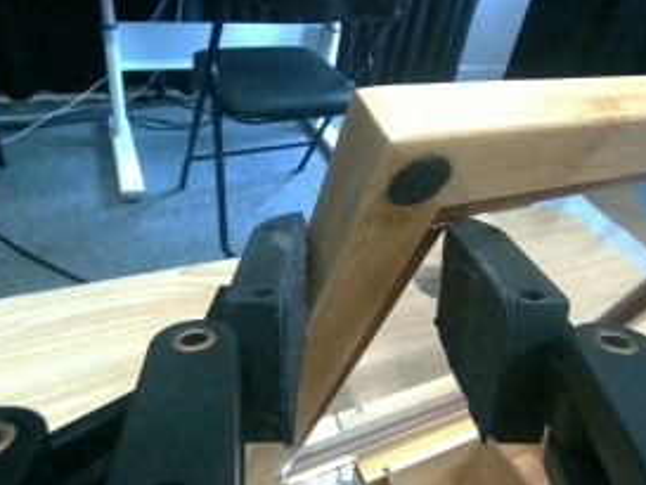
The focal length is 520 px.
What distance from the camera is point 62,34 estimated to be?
5.839ft

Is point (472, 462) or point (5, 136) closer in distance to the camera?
point (472, 462)

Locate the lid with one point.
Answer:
[559, 136]

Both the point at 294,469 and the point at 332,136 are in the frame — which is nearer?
the point at 294,469

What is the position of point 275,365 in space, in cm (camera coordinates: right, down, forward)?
(-0.7, 1.8, 7.6)

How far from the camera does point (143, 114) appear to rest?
1.91 metres

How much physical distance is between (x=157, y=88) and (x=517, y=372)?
213.2 cm

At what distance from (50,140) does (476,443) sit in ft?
5.80

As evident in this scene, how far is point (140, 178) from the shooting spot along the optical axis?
1.54 m

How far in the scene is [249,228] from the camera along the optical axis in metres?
1.48

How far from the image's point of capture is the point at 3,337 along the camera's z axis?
0.39 m

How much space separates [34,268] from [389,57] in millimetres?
1682

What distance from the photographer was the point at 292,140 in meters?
1.89

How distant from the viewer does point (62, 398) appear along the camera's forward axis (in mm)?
354

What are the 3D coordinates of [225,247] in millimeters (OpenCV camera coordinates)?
(-257, 12, 1366)

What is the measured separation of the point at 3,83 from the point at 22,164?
44.0cm

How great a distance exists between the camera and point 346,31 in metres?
1.96

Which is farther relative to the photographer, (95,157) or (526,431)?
(95,157)
